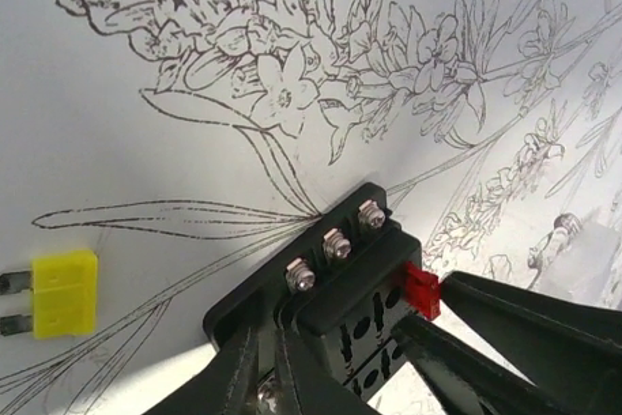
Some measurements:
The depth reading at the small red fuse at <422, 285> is 164 mm.
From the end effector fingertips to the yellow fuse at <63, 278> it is 57 mm.
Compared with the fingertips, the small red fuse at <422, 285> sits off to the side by 54 mm right.
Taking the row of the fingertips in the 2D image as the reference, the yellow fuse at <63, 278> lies above it.
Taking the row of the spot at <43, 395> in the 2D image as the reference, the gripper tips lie above it.
